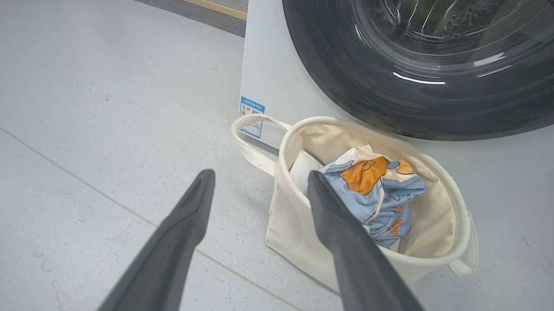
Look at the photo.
Give me the depth of the spot at pixel [127, 20]. Tell me briefly.
115.8cm from the camera.
Which sits in front relative to the camera, the spot at pixel [32, 275] or the spot at pixel [234, 26]? Answer in a sentence.
It's the spot at pixel [32, 275].
Camera-to-darker grey strip at [179, 8] range? Tell me briefly.
Approximately 124.1cm.
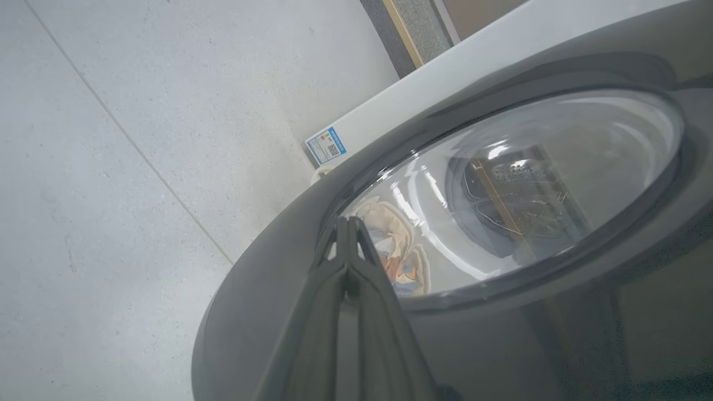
Give me the depth of the spot at pixel [59, 287]. Tell me briefly.
41.3cm from the camera.
Which sits in front relative to the camera, the spot at pixel [258, 49] or the small blue label at [326, 146]? Answer in a sentence.
It's the small blue label at [326, 146].
Camera-to-spot at pixel [176, 249] range? Tell me briefly.
Approximately 53.9cm.
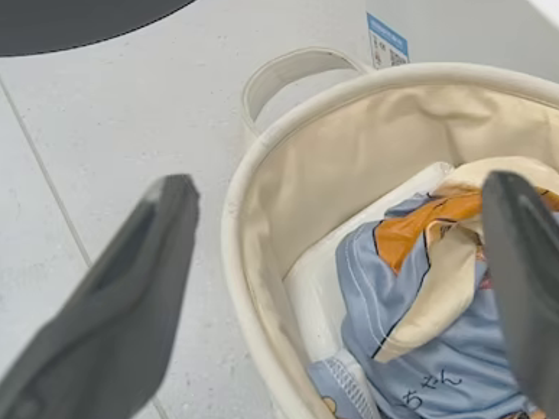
Give me the depth of the clothes at [452, 360]. Tell me briefly.
35.0cm from the camera.
Which sits in front relative to the camera, the spot at pixel [241, 376] or the spot at pixel [425, 256]? Answer in a sentence.
It's the spot at pixel [425, 256].
Camera-to-spot at pixel [208, 107] range? Tell me briefly.
Approximately 87.0cm.
